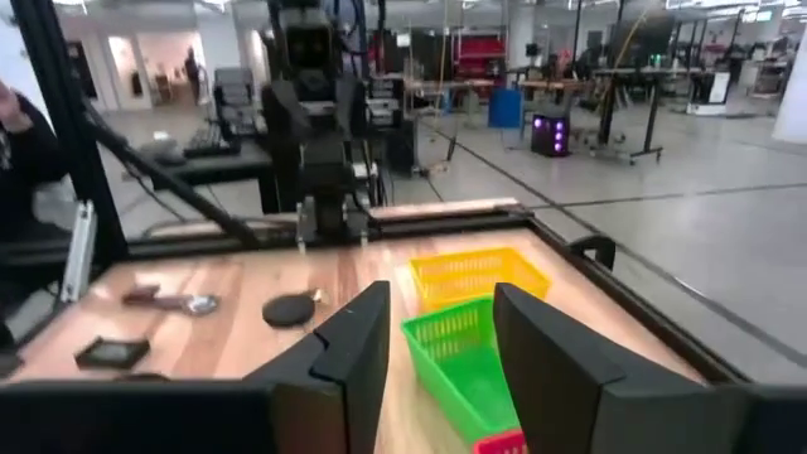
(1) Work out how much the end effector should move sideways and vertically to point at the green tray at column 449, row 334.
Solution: Right: 1.5 inches, then down: 8.0 inches.
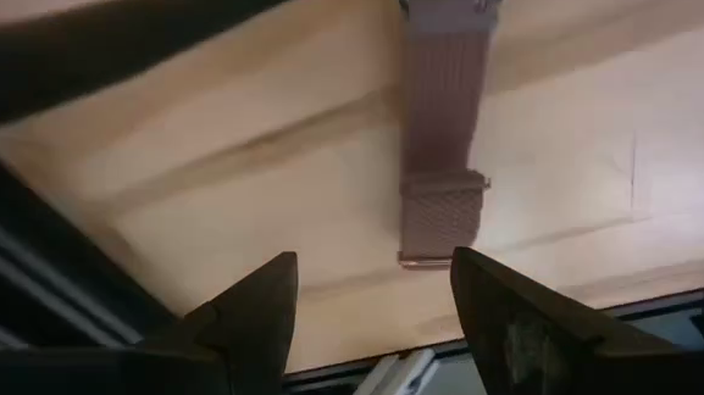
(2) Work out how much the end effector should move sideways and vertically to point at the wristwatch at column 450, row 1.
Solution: Right: 0.7 inches, then up: 2.7 inches.
